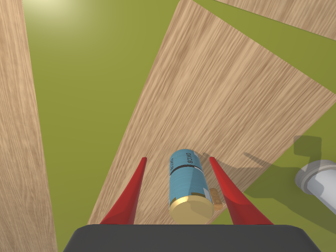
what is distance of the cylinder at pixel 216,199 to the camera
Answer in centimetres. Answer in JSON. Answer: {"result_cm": 31.4}
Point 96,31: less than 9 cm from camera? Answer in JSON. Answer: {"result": false}
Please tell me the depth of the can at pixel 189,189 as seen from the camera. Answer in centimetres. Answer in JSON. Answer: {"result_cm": 19.6}
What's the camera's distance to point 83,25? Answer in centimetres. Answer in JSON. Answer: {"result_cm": 20.8}
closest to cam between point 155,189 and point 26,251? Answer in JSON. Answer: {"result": "point 155,189"}
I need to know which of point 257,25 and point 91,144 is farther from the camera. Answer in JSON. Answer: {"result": "point 91,144"}
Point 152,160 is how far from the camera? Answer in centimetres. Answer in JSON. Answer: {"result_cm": 31.0}
